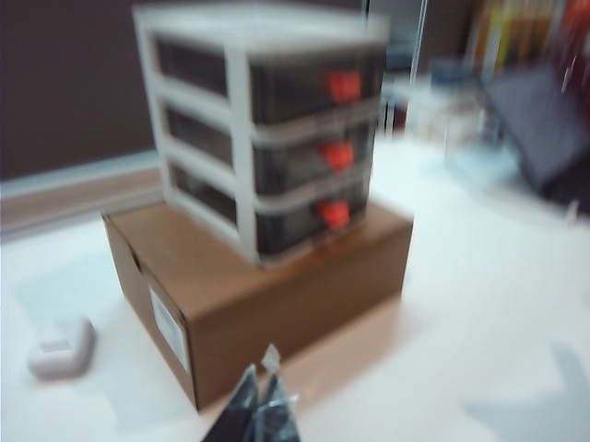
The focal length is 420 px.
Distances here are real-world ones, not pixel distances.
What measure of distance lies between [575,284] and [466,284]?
122mm

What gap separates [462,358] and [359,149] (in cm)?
20.3

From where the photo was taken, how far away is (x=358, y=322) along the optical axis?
1.316ft

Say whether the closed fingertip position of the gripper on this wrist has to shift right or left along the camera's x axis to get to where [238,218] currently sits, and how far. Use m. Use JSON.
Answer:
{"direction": "left", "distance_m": 0.040}

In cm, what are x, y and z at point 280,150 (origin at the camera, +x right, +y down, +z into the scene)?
(-1.5, -4.8, 27.9)

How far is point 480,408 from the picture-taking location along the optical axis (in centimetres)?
32.5

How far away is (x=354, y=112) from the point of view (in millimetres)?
310

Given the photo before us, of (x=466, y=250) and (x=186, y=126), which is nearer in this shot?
(x=186, y=126)

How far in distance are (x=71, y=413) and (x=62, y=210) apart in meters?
0.336

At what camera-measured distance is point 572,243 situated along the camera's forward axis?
0.533m

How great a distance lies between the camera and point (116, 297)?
421 mm

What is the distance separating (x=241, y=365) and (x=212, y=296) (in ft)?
0.225

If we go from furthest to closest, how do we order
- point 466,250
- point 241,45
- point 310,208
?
point 466,250 → point 310,208 → point 241,45

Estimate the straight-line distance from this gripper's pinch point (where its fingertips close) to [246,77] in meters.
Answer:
0.205

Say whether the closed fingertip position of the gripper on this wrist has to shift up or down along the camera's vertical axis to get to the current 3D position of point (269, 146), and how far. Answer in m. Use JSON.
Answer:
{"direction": "up", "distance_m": 0.087}

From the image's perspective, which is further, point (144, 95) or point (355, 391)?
point (144, 95)

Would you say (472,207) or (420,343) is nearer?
(420,343)

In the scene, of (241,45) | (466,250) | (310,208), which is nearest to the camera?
(241,45)

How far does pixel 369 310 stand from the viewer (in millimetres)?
414

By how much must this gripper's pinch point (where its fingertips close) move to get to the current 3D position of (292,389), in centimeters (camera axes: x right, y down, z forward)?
(0.1, 9.6, 24.0)

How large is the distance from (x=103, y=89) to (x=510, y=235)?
603 mm

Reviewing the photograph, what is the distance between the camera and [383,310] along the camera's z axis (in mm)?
416

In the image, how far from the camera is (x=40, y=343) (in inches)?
13.30

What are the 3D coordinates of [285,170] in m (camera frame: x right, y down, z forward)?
(-0.012, -0.036, 0.289)

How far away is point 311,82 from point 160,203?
202 millimetres

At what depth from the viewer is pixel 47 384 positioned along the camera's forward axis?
332 mm

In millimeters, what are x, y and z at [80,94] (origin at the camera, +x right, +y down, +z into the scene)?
(-318, -183, 602)
